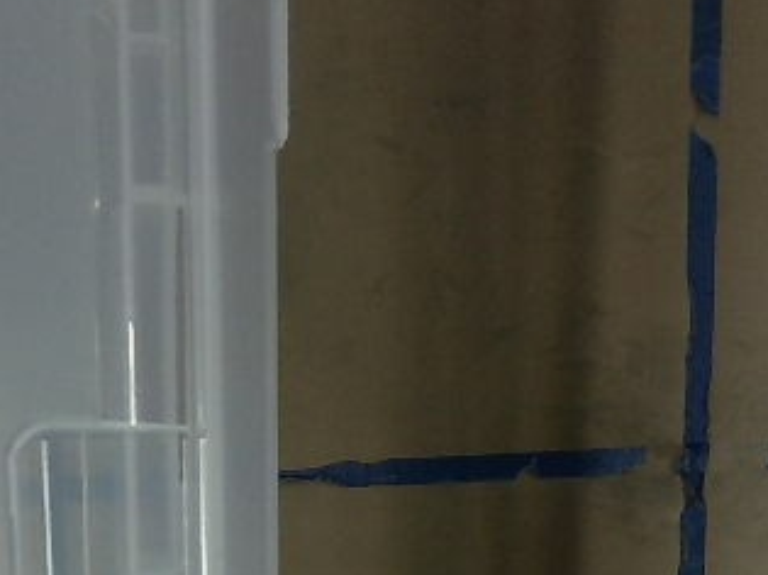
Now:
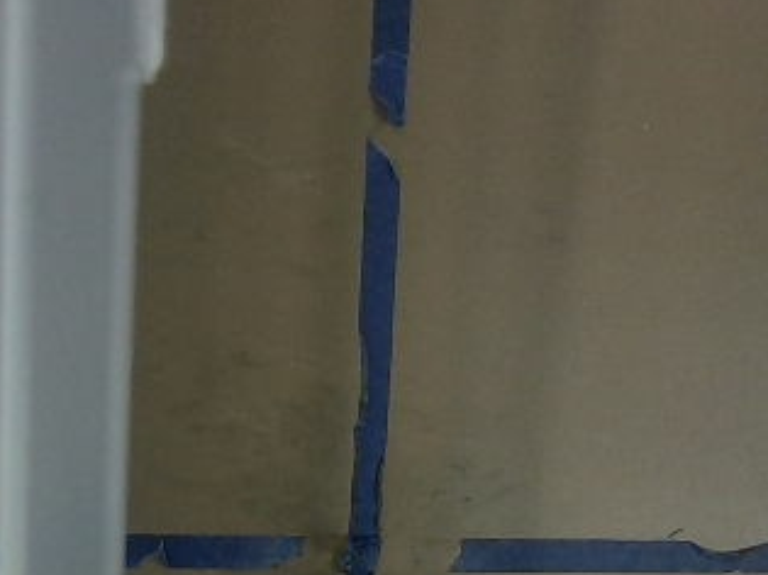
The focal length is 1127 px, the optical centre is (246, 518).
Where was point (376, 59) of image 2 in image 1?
[695, 64]
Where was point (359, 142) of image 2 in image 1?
[683, 131]
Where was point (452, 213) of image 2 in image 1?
[760, 179]
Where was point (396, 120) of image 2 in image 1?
[712, 111]
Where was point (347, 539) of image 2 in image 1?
[682, 447]
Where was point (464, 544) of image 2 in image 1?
out of view
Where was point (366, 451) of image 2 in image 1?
[696, 376]
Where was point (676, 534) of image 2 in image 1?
out of view
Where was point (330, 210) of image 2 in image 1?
[661, 186]
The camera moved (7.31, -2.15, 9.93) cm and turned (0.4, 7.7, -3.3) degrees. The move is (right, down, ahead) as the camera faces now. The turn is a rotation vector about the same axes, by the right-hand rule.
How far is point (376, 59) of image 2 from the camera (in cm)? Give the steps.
In image 1: (695, 64)
Lens distortion: small
With the camera's turn undone = (695, 64) rotated by (-0.4, -7.7, 3.3) degrees = (550, 114)
Shift in x = 550 - 376 = 174 px
Pixels from centre = 550 - 246 = 304 px
Depth = (focal length · move right - pixels from centre · move ahead) / shift = (1127 · 7.31 - 304 · 9.93) / 174 = (8238.37 - 3018.72) / 174 = 5219.65 / 174 = 30.0 cm
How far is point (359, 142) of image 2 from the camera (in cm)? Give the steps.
In image 1: (683, 131)
Lens distortion: small
With the camera's turn undone = (683, 131) rotated by (-0.4, -7.7, 3.3) degrees = (536, 176)
Shift in x = 536 - 359 = 177 px
Pixels from centre = 536 - 246 = 290 px
Depth = (focal length · move right - pixels from centre · move ahead) / shift = (1127 · 7.31 - 290 · 9.93) / 177 = (8238.37 - 2879.7) / 177 = 5358.67 / 177 = 30.3 cm
